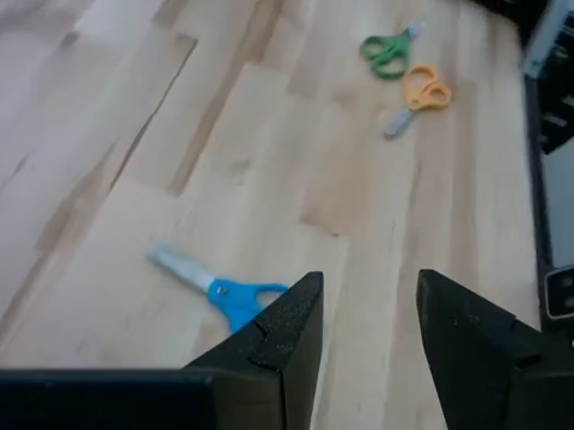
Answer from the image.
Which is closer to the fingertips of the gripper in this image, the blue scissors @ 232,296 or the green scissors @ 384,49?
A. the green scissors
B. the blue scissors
B
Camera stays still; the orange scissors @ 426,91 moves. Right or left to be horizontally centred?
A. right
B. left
B
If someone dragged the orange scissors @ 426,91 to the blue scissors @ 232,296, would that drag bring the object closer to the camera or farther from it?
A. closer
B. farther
A
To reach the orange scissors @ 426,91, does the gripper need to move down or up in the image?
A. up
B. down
A
